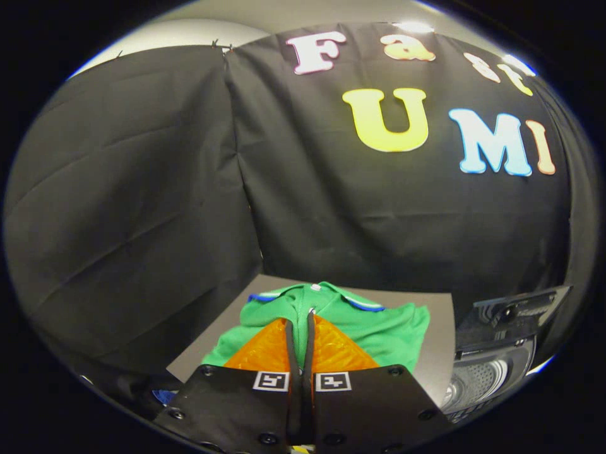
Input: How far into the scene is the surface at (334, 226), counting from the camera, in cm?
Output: 87 centimeters
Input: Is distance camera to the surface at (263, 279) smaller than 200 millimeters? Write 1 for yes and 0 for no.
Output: 0
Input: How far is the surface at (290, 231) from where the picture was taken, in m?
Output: 0.90 meters
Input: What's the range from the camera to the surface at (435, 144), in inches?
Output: 24 inches
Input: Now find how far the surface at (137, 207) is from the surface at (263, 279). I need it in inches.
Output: 20 inches
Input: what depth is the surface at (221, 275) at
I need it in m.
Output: 0.78 meters
